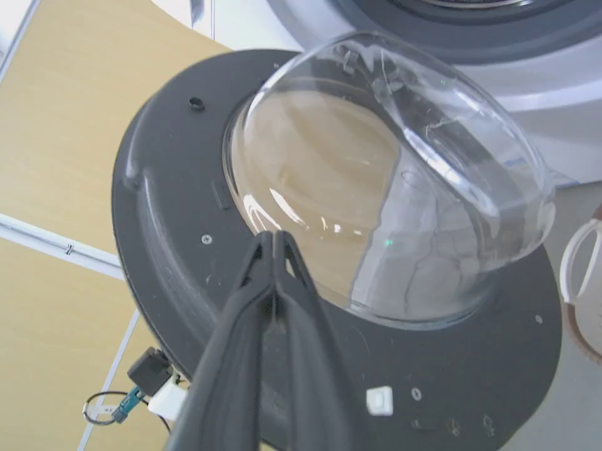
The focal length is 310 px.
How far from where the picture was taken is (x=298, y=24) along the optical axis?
1.434 feet

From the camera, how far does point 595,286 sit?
16.81 inches

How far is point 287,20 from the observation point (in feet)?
1.42

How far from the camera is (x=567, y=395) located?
511mm

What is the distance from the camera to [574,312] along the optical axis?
407 millimetres

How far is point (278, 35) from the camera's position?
45.8 centimetres

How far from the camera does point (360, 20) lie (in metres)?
0.41

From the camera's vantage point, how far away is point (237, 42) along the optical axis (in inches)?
19.04
